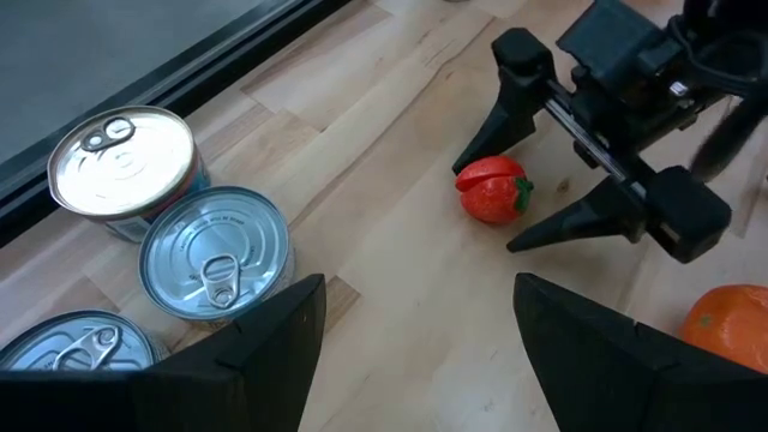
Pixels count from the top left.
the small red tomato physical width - 4.4 cm.
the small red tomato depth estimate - 25.2 cm.
